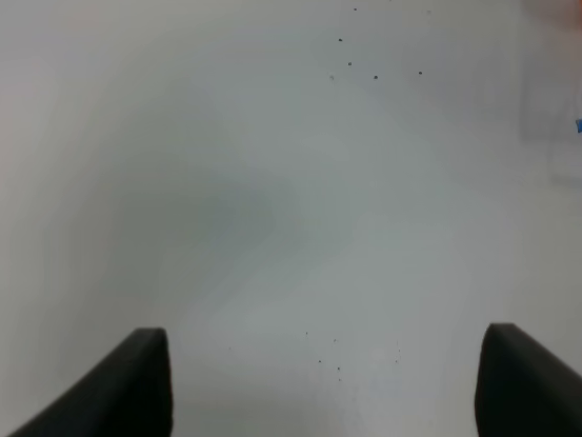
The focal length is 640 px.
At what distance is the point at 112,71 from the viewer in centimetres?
48.7

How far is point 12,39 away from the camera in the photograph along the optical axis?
1.663ft

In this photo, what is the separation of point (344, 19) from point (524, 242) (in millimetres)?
228

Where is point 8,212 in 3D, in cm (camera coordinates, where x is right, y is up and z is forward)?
(-18.5, 0.4, 42.5)

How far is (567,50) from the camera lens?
48.3 cm

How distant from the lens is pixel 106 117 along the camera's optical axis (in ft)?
1.52

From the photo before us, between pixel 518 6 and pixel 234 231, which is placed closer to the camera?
pixel 234 231

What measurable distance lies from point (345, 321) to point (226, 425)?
0.291ft

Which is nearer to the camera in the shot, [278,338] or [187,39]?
[278,338]

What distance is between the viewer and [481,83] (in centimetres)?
46.9

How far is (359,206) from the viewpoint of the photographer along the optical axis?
16.47 inches

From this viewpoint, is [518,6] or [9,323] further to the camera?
[518,6]

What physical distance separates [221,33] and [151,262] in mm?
203

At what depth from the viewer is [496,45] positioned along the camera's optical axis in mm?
487

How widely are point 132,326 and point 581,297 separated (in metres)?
0.27

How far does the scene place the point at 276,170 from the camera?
436mm

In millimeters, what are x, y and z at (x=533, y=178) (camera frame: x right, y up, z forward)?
(161, 27, 425)

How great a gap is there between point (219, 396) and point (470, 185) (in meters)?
0.21

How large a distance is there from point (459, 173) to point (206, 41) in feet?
0.72

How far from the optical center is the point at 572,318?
0.38m

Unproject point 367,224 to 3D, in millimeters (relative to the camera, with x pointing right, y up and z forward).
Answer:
(50, -4, 411)
